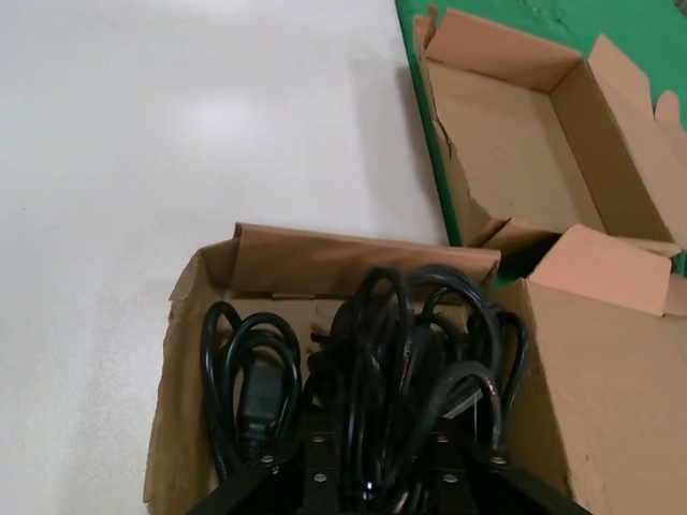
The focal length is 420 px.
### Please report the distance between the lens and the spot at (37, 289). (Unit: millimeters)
Approx. 240 millimeters

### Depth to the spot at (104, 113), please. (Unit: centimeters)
Approx. 30.8 centimeters

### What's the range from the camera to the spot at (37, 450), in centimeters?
Approx. 20.7 centimeters

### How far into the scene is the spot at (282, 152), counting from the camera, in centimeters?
Approx. 33.8 centimeters

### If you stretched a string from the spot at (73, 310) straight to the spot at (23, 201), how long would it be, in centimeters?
Approx. 8.3 centimeters

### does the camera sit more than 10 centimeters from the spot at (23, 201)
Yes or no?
Yes

